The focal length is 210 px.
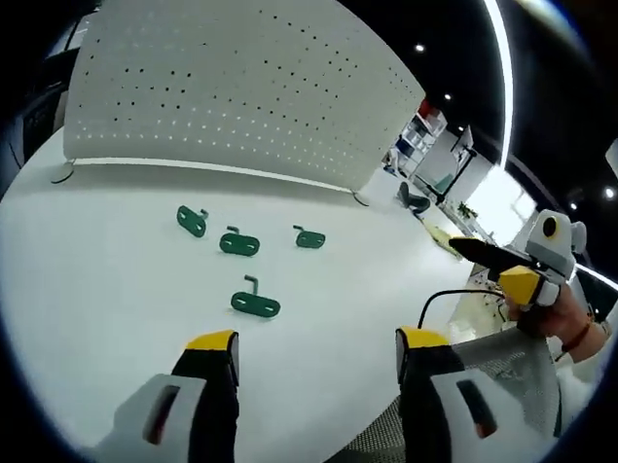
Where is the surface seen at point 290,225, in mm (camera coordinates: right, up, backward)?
(-28, 10, -311)

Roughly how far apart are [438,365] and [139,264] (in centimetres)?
23.4

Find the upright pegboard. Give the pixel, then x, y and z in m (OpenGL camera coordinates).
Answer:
[231, 90], at (-0.118, 0.211, -0.240)

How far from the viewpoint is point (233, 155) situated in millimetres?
327

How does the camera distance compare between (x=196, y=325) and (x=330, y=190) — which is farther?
(x=330, y=190)

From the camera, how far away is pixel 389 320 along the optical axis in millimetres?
252

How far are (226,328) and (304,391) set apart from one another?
0.086m

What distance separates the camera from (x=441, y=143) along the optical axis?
4.179 m

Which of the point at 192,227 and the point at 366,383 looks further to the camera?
the point at 192,227

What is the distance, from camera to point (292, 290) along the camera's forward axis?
21.9 centimetres

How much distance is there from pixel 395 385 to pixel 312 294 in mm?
151

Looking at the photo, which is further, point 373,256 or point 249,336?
point 373,256

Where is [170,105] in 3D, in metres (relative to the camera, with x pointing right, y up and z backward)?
(-0.201, 0.184, -0.206)

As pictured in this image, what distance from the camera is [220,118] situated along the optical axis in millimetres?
266

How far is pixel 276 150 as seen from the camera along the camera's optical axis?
1.193 feet

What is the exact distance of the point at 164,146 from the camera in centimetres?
24.6

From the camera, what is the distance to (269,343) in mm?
159

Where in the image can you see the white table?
(104,290)

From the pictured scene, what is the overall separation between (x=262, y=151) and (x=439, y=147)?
5541 millimetres
